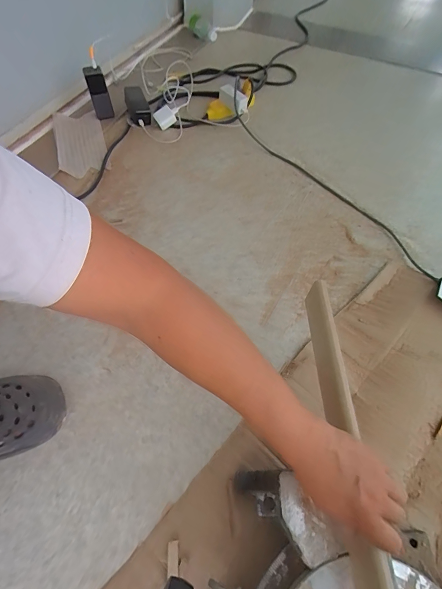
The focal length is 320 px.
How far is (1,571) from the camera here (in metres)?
0.432

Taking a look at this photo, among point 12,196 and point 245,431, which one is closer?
point 12,196

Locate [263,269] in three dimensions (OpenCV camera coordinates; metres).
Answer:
(0.097, -0.056, 0.711)

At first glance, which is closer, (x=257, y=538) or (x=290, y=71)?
(x=257, y=538)

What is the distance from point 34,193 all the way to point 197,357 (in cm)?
19.1

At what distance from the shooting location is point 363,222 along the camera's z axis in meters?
0.787

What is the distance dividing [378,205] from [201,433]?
684mm

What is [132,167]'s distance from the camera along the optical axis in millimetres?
866

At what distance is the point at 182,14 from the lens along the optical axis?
126.7 centimetres

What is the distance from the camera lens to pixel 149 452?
513mm

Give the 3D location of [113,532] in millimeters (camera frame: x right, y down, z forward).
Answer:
(-156, 345, 458)

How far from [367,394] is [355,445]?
0.224 m

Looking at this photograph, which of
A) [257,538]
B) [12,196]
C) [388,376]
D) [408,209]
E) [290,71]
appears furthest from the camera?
[290,71]

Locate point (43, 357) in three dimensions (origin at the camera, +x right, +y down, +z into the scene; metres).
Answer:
(-0.329, 0.117, 0.587)

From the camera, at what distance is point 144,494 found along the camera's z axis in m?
0.483

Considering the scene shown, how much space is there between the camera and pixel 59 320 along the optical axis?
2.051 feet

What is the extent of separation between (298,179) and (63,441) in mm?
806

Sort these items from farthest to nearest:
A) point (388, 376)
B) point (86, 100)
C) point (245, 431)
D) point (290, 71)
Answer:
point (290, 71), point (86, 100), point (388, 376), point (245, 431)

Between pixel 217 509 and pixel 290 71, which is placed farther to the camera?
pixel 290 71

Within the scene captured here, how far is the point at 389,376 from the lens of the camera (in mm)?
581

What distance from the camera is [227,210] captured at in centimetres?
79.3

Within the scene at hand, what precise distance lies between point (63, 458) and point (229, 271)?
46.2 centimetres

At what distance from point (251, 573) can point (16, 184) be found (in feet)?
1.703
